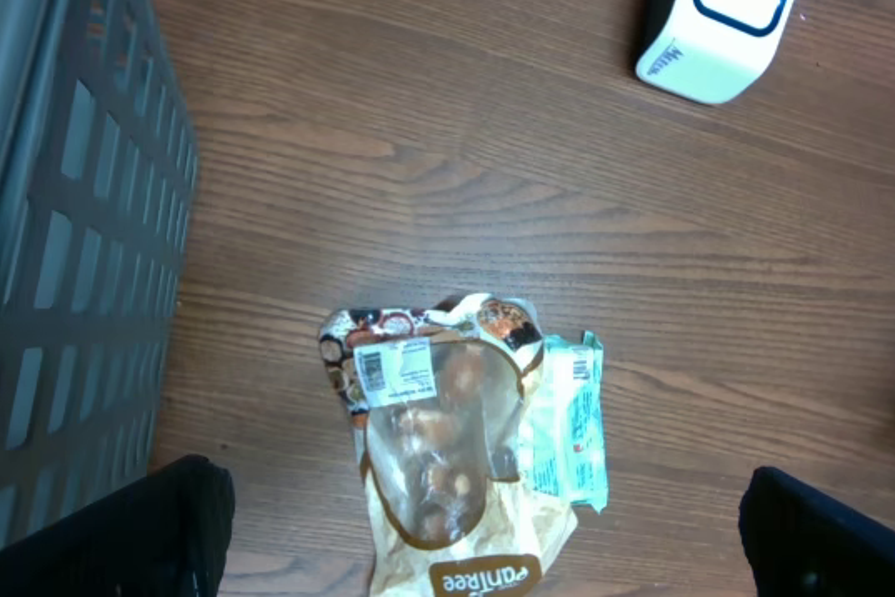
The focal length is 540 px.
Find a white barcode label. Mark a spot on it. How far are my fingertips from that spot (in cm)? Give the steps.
Where the fingertips would meet: pixel (478, 490), depth ≈ 9.5 cm
White barcode label: pixel (392, 364), depth ≈ 34.1 cm
Ahead = object depth − fingertip depth = 34.1 − 9.5 = 24.6 cm
Right of the fingertips ≈ -5.6 cm
Down from the fingertips ≈ 0.8 cm
Straight-line distance = √(ahead² + right² + down²) = √(24.6² + (-5.6)² + 0.8²) = 25.2 cm
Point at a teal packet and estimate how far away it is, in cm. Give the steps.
Location: (559, 439)
Edge pixels: (558, 337), (564, 497)
Span in the image = √((564 − 558)² + (497 − 337)²) = 160 px
True span ≈ 10.9 cm
Depth = focal length × true span / span in the image = 540 × 10.9 / 160 = 36.8 cm
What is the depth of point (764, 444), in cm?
44.2
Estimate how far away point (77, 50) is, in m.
0.138
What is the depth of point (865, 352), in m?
0.475
